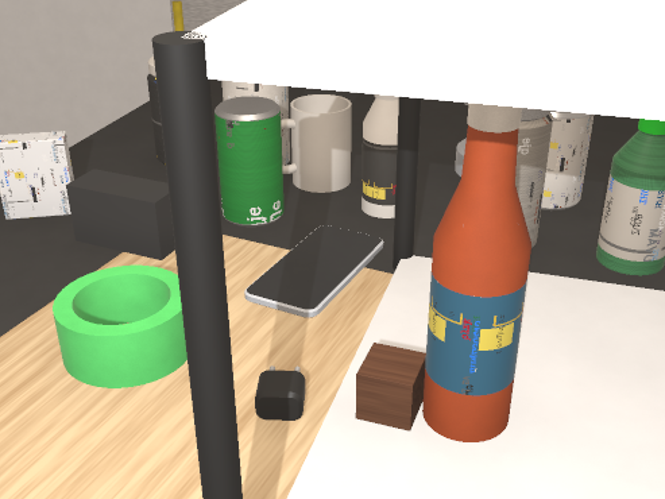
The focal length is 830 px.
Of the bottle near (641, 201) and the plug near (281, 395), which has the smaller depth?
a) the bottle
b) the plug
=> b) the plug
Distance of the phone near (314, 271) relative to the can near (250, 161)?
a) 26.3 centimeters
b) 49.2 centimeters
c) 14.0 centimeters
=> c) 14.0 centimeters
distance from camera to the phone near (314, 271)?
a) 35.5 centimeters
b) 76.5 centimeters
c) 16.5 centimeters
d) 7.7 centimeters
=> b) 76.5 centimeters
